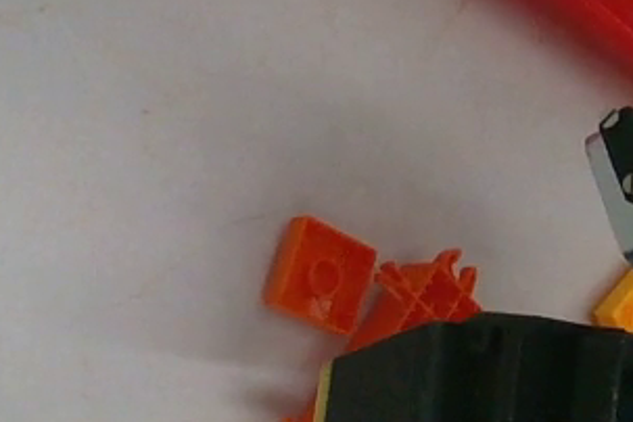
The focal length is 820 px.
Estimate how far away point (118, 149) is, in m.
0.25
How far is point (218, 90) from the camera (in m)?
0.27
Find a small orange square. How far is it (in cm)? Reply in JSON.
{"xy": [320, 274], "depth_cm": 27.6}
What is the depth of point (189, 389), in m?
0.26
